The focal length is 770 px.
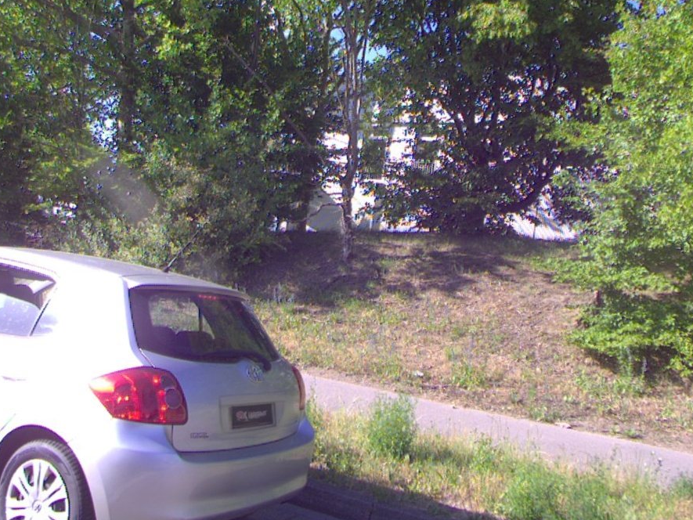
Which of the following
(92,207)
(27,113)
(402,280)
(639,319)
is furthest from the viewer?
(27,113)

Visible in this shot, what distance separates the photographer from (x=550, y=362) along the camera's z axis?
34.6 feet

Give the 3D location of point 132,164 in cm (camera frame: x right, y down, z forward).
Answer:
(-403, -171, 1432)

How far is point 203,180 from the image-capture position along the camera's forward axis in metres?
13.9

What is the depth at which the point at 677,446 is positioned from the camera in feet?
27.3

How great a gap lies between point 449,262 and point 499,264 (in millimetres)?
886

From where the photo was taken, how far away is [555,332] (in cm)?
1111

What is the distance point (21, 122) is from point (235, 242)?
6136 millimetres

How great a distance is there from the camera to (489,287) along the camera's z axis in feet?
42.7

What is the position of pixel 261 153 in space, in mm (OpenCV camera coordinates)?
(-1737, -2076, 15618)

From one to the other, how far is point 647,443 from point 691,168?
3.23m

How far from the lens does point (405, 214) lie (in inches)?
674

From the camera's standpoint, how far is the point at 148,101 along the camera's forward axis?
16.4 m

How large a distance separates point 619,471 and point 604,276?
4.70 m

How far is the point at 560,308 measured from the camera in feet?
39.7

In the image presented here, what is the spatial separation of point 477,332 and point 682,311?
9.03 ft

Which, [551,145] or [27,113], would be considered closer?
[551,145]

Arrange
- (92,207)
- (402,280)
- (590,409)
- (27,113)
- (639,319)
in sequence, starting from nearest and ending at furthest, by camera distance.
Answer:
(590,409) → (639,319) → (402,280) → (92,207) → (27,113)

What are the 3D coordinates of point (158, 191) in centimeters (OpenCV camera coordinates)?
(-342, -119, 1387)

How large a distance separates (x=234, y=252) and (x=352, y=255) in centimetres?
225

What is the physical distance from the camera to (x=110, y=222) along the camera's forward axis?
14.1 m

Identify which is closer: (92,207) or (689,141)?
(689,141)

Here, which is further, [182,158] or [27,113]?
[27,113]
